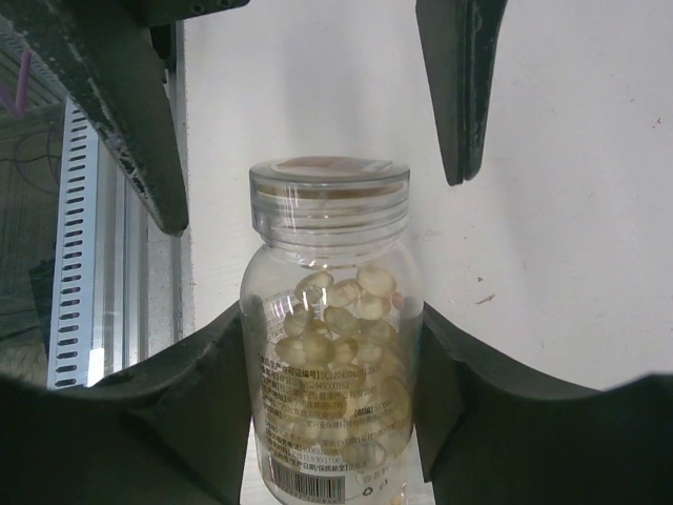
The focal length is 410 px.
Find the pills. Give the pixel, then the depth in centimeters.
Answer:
(337, 316), 9.5 centimeters

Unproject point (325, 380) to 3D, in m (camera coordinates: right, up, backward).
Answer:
(-0.003, -0.030, -0.097)

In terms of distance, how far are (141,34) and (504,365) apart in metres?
0.144

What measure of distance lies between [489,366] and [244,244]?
0.942 feet

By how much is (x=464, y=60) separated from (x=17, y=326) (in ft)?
2.826

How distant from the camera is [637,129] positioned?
0.342m

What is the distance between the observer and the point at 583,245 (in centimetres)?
31.9

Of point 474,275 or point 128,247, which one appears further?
point 128,247

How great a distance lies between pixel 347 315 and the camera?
9.5cm

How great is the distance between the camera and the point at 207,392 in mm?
84

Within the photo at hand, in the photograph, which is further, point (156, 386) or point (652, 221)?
point (652, 221)

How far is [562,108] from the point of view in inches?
13.95

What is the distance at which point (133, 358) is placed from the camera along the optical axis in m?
0.332

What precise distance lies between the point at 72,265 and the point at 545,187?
413mm

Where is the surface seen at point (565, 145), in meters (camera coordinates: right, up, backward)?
(0.193, 0.093, -0.344)

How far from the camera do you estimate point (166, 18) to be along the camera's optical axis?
14.5 centimetres

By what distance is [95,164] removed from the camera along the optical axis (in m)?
0.389

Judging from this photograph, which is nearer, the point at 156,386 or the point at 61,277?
the point at 156,386
